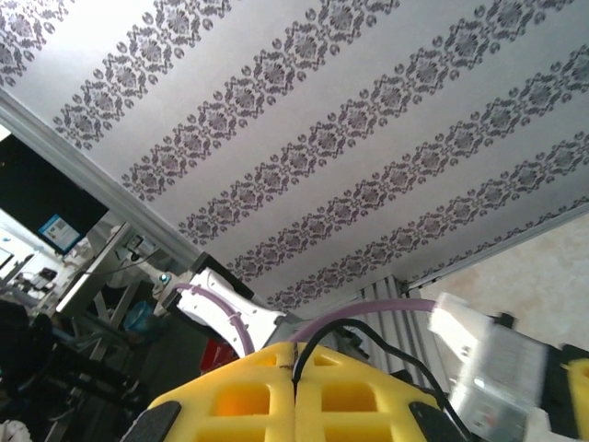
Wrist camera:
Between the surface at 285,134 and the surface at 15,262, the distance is 344.8 centimetres.
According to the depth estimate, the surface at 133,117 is 58.0 centimetres from the camera.
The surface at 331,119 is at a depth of 57.4 centimetres.
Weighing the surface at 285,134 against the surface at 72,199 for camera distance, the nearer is the surface at 285,134.
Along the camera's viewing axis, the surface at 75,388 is 250.5 centimetres out.
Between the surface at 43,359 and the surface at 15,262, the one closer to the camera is the surface at 43,359.
